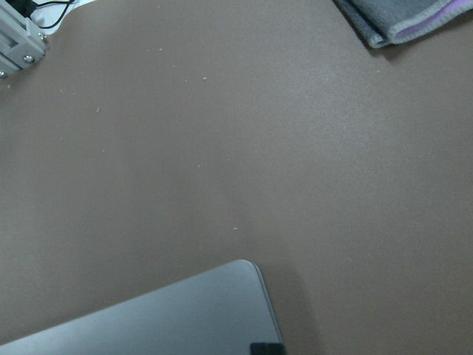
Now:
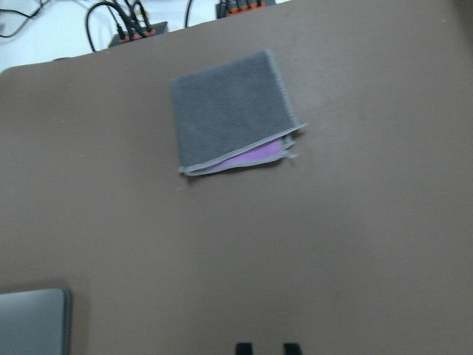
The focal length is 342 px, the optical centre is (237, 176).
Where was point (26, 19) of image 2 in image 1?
[69, 5]
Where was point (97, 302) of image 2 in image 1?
[305, 273]
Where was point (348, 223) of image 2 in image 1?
out of view
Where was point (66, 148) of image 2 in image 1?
[177, 77]
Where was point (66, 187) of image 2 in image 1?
[193, 124]
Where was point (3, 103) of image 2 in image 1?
[73, 56]
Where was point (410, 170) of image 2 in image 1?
out of view
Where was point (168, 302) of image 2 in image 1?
[439, 240]
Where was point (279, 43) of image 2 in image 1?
out of view
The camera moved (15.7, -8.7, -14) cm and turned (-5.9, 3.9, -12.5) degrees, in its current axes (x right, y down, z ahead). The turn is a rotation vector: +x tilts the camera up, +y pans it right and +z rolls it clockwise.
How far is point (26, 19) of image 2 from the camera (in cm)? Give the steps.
Same point in image 1: (69, 5)
Lens distortion: small
Corrected for the turn = (69, 5) rotated by (5.9, -3.9, 12.5) degrees = (77, -88)
Shift in y = -88 - 19 = -107 px
Pixels from centre = -88 - 176 = -264 px
Depth = (focal length * move down - pixels from centre * move ahead) / shift = (342 * (-8.7) - (-264) * (-14)) / (-107) = (-2975.4 - 3696) / (-107) = -6671.4 / (-107) = 62.3 cm
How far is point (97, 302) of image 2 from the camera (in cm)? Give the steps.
Same point in image 1: (305, 273)
Lens distortion: small
Corrected for the turn = (305, 273) rotated by (5.9, -3.9, 12.5) degrees = (262, 245)
Shift in x = 262 - 97 = 165 px
Pixels from centre = 262 - 237 = 25 px
Depth = (focal length * move right - pixels from centre * move ahead) / shift = (342 * 15.7 - 25 * (-14)) / 165 = (5369.4 - (-350)) / 165 = 5719.4 / 165 = 34.7 cm
